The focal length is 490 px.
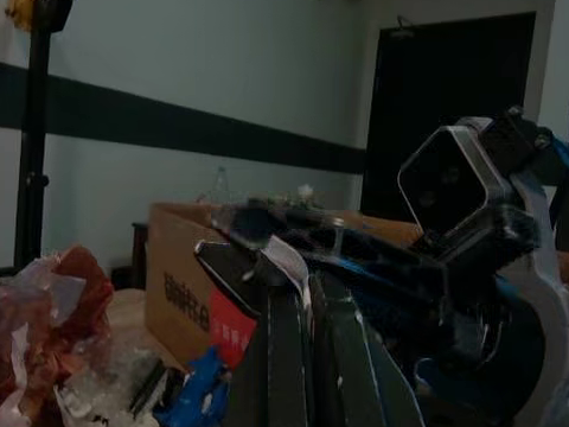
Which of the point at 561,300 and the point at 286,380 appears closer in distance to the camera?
the point at 286,380

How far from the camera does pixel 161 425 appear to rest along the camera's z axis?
0.35 metres

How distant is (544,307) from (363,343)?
11.1 cm

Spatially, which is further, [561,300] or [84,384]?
[84,384]

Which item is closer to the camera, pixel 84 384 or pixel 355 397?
pixel 355 397

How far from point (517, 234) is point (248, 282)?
8.2 cm

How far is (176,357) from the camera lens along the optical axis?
1.829ft

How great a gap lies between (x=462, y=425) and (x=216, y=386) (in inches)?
11.01

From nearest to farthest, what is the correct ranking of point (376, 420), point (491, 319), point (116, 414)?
point (376, 420) < point (491, 319) < point (116, 414)

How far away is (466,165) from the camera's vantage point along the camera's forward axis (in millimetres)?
178

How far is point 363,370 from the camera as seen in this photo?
0.07 metres

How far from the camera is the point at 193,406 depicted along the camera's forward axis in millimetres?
378

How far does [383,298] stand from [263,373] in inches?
2.75

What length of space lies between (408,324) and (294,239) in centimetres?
4.7

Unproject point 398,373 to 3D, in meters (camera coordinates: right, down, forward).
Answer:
(0.018, 0.026, 0.079)

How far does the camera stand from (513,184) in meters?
0.17

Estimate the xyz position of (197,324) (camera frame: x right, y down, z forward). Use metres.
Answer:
(-0.092, 0.117, 0.506)

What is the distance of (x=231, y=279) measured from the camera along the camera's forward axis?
13.8cm

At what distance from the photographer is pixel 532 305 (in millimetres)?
163

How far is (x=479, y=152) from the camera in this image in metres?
0.18

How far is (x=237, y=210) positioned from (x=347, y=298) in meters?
0.05

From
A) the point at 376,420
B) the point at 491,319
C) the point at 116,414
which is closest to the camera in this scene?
the point at 376,420

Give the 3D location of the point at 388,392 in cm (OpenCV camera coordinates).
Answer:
(1.6, 2.7, 7.4)
